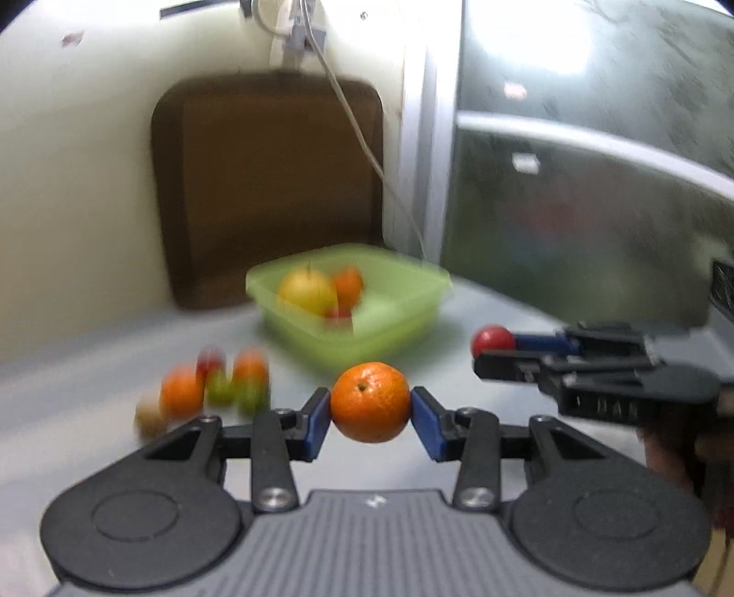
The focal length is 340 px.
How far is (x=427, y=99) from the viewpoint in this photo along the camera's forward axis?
51.4 cm

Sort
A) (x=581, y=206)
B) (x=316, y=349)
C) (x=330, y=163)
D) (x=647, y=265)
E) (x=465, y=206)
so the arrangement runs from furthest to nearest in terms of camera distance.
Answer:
(x=465, y=206) > (x=330, y=163) > (x=581, y=206) > (x=647, y=265) > (x=316, y=349)

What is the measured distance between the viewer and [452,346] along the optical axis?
1.098 feet

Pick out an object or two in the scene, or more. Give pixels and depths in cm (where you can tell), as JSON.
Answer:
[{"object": "green plastic tub", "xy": [412, 317], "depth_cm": 31.5}, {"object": "brown board", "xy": [271, 183], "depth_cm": 43.4}, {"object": "orange mandarin", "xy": [369, 402], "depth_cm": 12.4}, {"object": "red fruit", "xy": [493, 340]}, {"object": "yellow fruit", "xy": [306, 290], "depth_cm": 32.8}]

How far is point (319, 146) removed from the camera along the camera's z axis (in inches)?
18.04

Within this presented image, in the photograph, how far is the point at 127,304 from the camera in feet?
1.21

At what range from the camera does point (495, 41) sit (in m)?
0.39

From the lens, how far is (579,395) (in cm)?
14.5

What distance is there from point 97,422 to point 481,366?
0.30 metres

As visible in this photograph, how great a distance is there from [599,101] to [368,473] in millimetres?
514

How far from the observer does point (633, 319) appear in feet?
1.28

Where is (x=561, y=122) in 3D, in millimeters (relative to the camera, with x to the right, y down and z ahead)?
(266, -266, 377)

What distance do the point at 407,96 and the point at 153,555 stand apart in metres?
0.65

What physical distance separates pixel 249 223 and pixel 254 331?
6.75 inches

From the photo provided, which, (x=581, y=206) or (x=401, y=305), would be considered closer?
(x=401, y=305)

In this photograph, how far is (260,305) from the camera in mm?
330

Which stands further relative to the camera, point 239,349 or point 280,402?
point 239,349

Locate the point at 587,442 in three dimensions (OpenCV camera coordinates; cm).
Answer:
(5.7, 3.5, 7.3)
